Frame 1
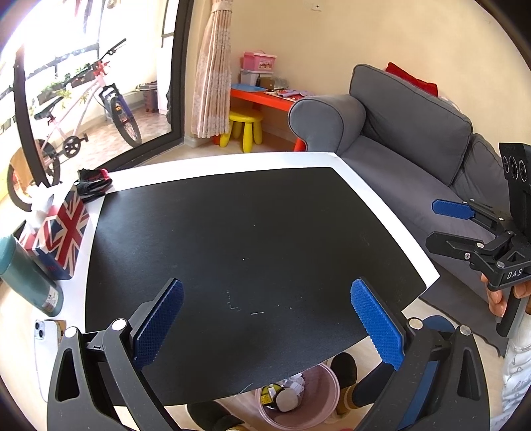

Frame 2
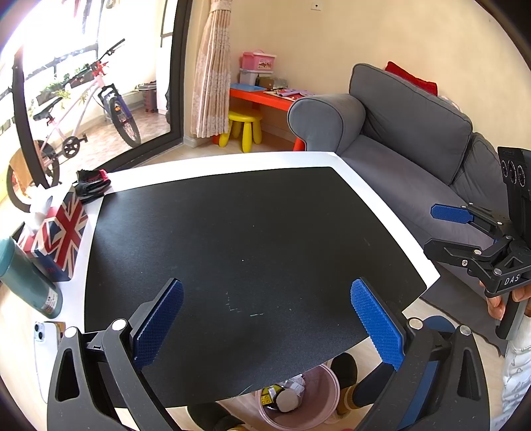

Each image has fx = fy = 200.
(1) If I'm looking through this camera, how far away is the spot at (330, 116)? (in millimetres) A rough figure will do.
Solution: 615 mm
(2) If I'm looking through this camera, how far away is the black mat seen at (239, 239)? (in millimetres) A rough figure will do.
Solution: 354 mm
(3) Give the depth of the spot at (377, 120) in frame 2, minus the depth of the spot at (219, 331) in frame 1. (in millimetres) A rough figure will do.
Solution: 670 mm
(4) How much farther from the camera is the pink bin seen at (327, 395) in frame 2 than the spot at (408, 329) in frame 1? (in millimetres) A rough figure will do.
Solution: 330 mm
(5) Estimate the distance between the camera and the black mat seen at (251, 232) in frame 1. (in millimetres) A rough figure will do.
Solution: 370 mm
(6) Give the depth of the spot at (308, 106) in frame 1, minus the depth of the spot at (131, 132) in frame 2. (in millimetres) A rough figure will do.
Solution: -617 mm
